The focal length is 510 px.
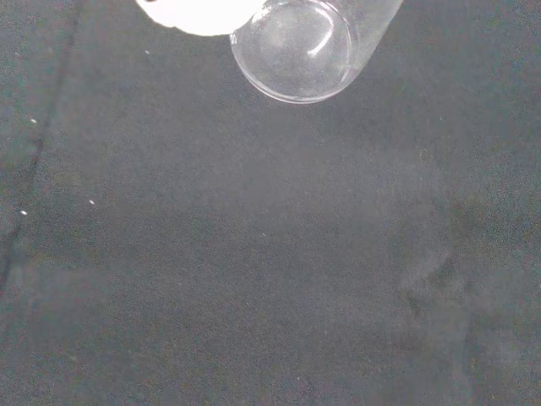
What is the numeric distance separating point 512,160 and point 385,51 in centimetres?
10.9

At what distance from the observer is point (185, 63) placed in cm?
30.8

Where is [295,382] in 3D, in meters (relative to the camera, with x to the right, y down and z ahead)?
(0.011, 0.085, 0.245)

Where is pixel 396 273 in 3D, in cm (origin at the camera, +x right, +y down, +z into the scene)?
(6.7, 3.8, 28.1)

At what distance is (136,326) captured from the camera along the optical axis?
240mm

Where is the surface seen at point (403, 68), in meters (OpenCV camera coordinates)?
(0.087, -0.090, 0.346)

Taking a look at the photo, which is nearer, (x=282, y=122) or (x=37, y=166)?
(x=37, y=166)

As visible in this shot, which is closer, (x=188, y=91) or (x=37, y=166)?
(x=37, y=166)

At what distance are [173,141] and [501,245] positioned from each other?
0.652 feet

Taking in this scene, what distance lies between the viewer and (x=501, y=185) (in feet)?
1.062

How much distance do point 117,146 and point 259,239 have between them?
0.090 m

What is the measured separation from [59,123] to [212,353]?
144 mm

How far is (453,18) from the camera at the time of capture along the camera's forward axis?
0.377 meters

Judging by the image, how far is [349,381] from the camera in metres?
0.251

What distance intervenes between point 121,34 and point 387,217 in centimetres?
18.9

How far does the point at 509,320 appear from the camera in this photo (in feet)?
0.936

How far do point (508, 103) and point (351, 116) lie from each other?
0.386ft

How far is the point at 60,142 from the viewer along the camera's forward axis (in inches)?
10.62

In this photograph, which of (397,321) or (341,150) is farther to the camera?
(341,150)

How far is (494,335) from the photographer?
279 millimetres

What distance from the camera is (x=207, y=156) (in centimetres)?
28.6
